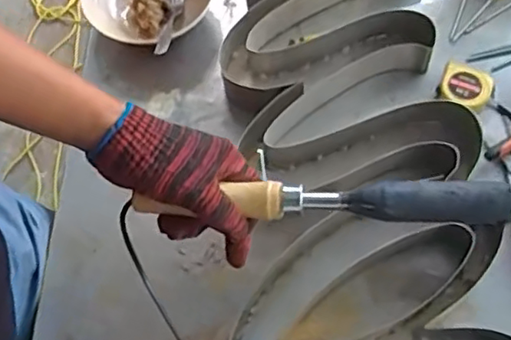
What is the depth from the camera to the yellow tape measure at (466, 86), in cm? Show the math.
Opposite edges: (441, 76), (493, 95)
Actual size across the view: about 6.7 cm
Size in the image = sqrt((493 - 441)^2 + (95 - 76)^2) = 55 px
Focal length: about 600 px
Distance = focal length * actual size / size in the image = 600 * 6.7 / 55 = 73.1 cm
